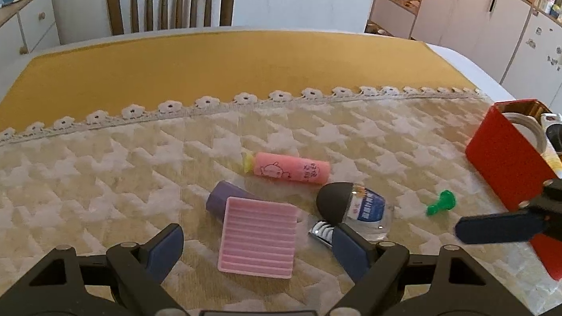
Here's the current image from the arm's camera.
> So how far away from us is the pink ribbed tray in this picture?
16.0 cm
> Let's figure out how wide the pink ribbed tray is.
4.1 cm
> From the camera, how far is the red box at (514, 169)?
20.1 cm
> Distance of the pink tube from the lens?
20.4 cm
